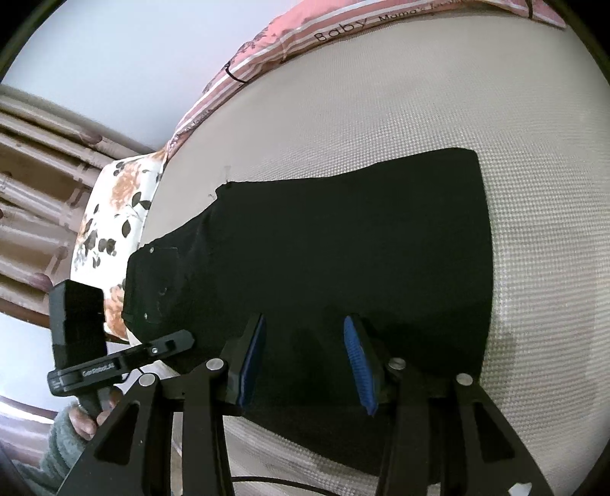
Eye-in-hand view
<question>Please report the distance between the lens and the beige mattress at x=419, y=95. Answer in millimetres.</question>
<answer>Close to 155 millimetres.</answer>
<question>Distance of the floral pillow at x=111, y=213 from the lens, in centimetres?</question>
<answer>56.1 centimetres or so.</answer>
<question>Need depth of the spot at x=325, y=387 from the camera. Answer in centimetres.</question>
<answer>Roughly 14.0 centimetres.</answer>
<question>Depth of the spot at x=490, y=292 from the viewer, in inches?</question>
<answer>It's 3.9 inches away.</answer>
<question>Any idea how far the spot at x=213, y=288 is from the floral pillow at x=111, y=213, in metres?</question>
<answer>It comes to 0.649 metres.</answer>
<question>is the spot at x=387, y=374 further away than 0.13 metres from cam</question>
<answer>no</answer>
